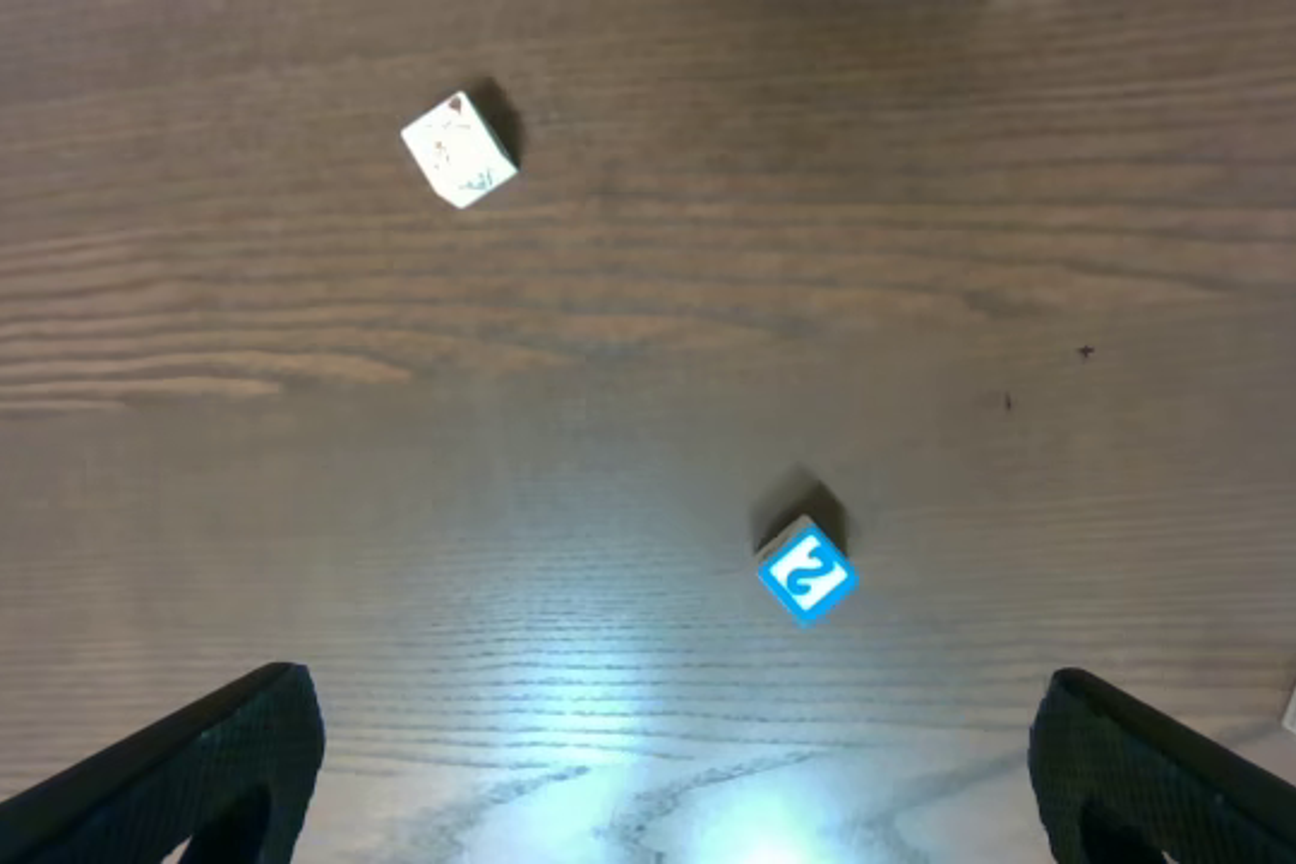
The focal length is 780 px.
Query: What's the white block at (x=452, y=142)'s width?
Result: approximately 3.1 centimeters
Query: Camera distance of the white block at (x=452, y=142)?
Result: approximately 30.8 centimeters
